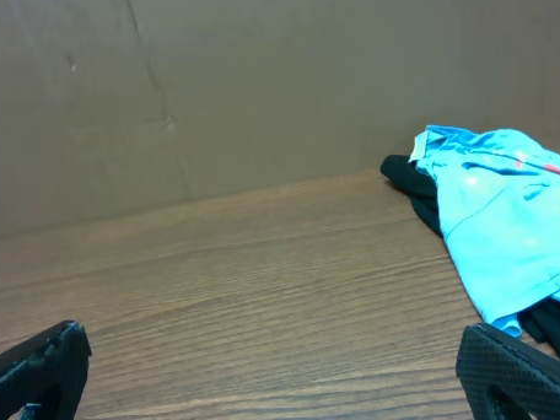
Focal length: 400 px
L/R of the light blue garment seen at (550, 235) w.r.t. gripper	right
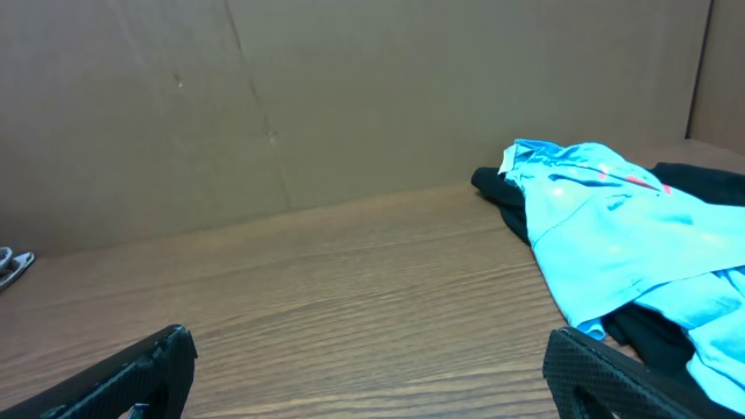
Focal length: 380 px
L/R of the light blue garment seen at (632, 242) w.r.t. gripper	right
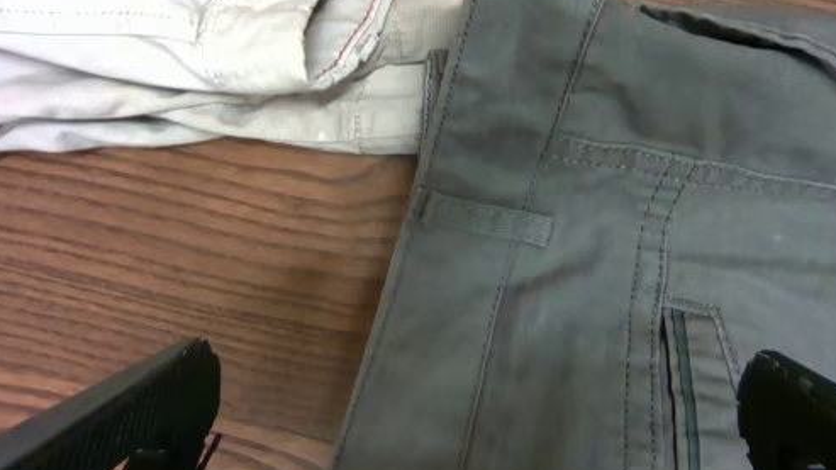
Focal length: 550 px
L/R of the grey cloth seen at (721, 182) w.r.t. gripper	right
